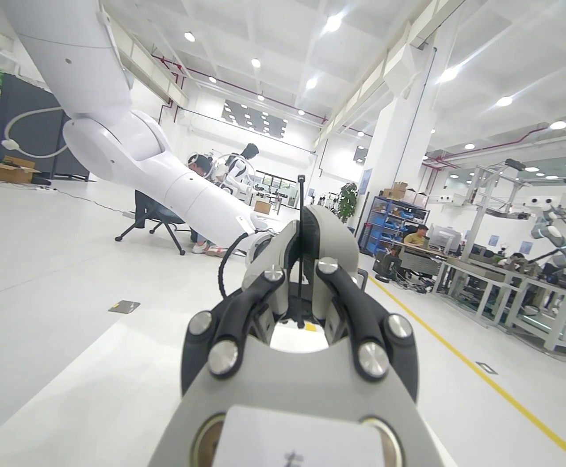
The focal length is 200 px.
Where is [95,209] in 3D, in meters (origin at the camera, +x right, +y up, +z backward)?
(-2.960, 0.129, -2.857)

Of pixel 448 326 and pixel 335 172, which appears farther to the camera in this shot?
pixel 335 172

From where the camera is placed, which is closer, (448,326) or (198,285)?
(198,285)

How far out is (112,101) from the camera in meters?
0.297

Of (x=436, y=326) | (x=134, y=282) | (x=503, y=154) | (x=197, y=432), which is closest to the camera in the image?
(x=197, y=432)

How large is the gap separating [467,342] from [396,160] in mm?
4036

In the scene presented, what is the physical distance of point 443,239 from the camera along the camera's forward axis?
376.8 centimetres

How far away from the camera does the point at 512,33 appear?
3416mm

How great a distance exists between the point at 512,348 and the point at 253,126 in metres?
8.013

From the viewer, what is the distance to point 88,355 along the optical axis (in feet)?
1.015

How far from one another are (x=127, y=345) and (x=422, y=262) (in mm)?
4367

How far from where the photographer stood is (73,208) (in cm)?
264.7

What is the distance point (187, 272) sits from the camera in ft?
6.316

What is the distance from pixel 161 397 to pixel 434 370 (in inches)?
79.54

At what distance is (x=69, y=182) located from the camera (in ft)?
12.521

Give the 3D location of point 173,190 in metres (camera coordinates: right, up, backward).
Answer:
(-0.215, 0.048, -0.332)

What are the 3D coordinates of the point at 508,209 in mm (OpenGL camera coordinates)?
(3825, 163, -3607)

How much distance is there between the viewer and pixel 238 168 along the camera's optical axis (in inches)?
109.65

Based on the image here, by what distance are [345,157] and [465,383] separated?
22.347 feet

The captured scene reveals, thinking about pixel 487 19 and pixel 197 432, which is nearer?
pixel 197 432

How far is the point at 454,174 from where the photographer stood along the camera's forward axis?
6052 mm

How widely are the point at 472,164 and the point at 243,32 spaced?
23.808 feet

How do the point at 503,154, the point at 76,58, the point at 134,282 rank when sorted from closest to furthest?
the point at 76,58 → the point at 134,282 → the point at 503,154
